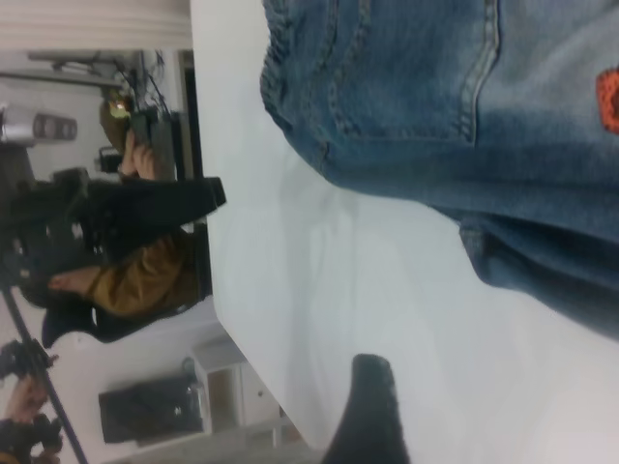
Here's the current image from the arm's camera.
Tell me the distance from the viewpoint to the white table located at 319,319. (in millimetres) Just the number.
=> 543
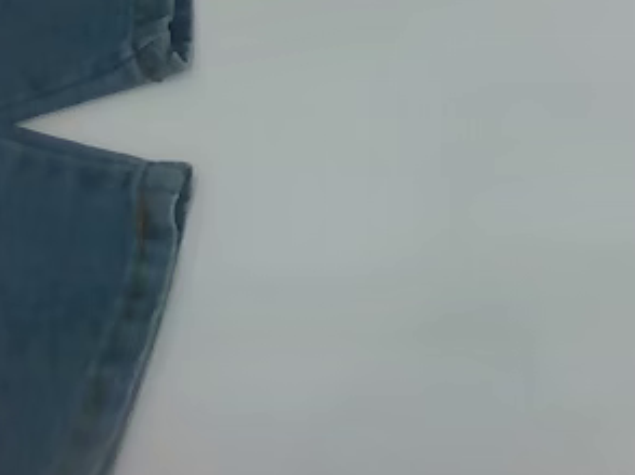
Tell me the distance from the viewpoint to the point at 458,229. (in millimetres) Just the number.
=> 491
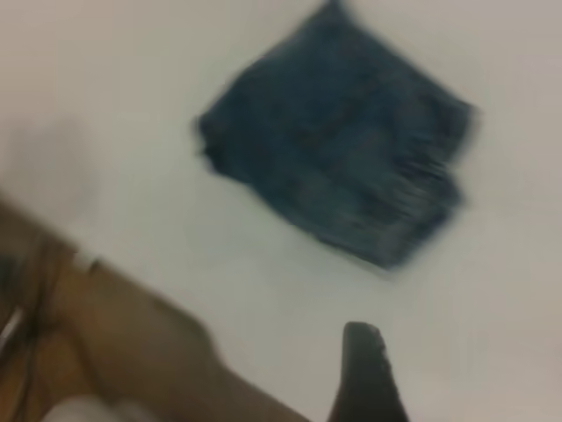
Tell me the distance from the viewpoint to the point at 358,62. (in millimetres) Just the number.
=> 608
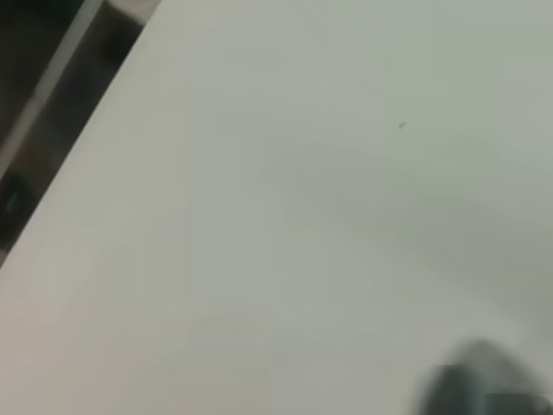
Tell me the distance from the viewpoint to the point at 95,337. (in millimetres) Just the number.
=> 849
